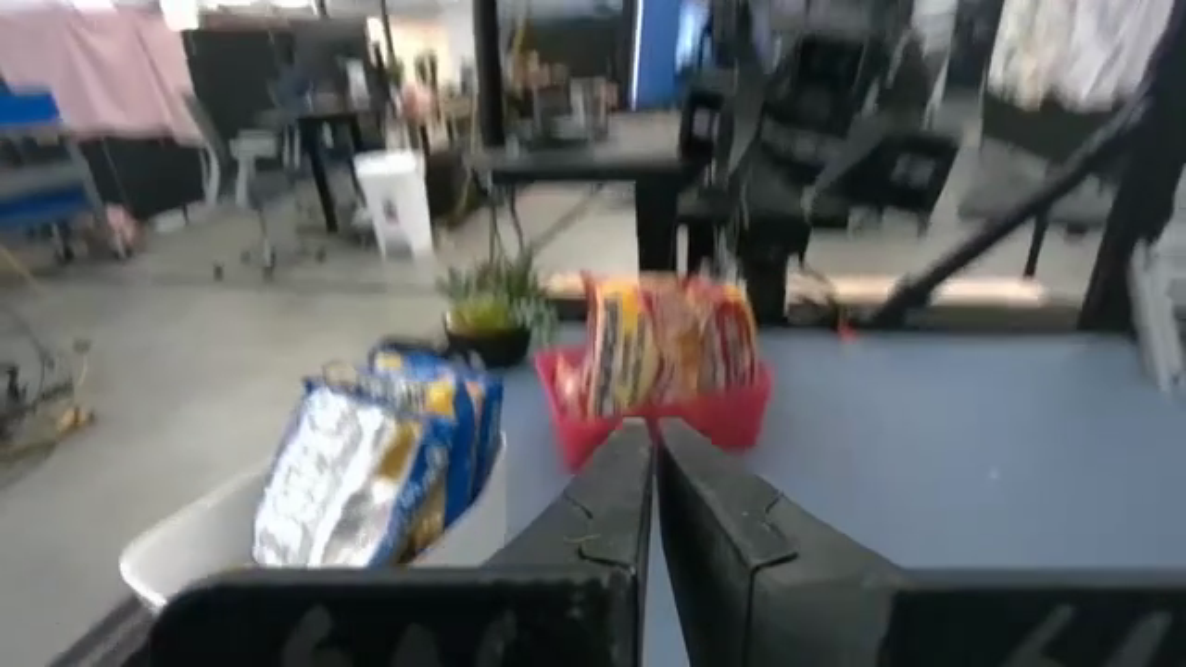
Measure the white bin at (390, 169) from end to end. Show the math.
Real size ≈ 63.4 cm
Edges: (387, 152), (399, 245)
Size in the image = sqrt((399 - 387)^2 + (245 - 152)^2) = 94 px
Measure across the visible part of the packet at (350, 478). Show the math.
Real size ≈ 10.5 cm
Edges: (271, 471), (442, 488)
Size in the image = sqrt((442 - 271)^2 + (488 - 471)^2) = 172 px
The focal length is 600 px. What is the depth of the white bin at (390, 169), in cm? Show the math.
Distance = focal length * real size / size in the image = 600 * 63.4 / 94 = 404.7 cm
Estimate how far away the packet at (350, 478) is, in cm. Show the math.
Distance = focal length * real size / size in the image = 600 * 10.5 / 172 = 36.6 cm
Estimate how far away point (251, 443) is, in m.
2.076
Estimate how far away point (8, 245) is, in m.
3.863
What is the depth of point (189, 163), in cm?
456.0
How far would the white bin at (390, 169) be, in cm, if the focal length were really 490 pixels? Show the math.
Distance = focal length * real size / size in the image = 490 * 63.4 / 94 = 330.5 cm
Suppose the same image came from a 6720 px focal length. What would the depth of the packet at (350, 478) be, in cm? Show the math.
Distance = focal length * real size / size in the image = 6720 * 10.5 / 172 = 410.2 cm
